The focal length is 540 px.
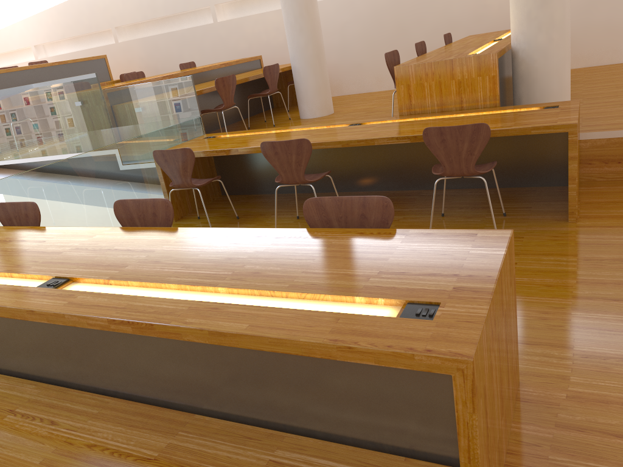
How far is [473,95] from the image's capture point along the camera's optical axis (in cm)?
399

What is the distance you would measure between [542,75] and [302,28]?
3.02 m

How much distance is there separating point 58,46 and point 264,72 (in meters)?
6.54

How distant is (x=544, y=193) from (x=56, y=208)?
11.4ft

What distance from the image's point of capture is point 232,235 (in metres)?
2.21

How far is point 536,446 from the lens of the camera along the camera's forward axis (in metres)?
1.69

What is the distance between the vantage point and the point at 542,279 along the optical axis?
268 centimetres

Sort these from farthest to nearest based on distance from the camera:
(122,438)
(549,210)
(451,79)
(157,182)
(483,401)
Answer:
(157,182)
(451,79)
(549,210)
(122,438)
(483,401)

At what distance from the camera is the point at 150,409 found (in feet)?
5.62

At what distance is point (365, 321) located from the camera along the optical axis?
4.56ft

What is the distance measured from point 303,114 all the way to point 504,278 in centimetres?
529

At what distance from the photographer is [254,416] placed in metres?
1.57

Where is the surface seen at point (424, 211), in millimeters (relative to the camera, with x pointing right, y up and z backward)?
(812, 155, -3882)

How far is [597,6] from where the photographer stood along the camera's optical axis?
21.3 ft

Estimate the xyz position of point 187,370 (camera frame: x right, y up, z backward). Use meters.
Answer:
(-0.37, -0.41, -1.62)

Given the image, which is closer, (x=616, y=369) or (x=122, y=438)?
(x=122, y=438)

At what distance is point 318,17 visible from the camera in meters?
6.27

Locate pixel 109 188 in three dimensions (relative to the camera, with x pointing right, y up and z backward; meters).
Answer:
(-1.59, 0.35, -4.24)

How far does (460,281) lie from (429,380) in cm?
36

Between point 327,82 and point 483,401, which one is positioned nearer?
point 483,401

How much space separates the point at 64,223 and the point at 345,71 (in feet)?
17.6

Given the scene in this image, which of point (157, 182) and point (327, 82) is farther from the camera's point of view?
point (327, 82)

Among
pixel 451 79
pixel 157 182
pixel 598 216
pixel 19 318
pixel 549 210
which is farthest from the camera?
pixel 157 182
